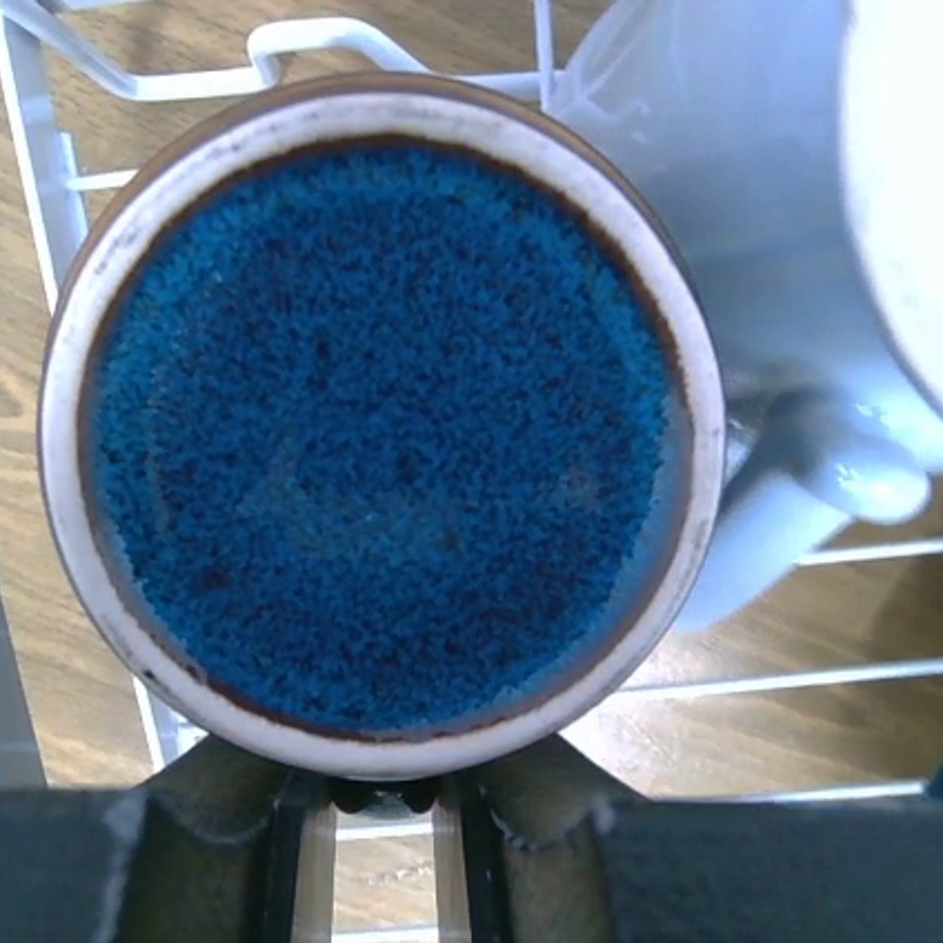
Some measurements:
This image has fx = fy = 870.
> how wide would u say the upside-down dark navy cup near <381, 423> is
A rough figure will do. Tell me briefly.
Just about 6 cm.
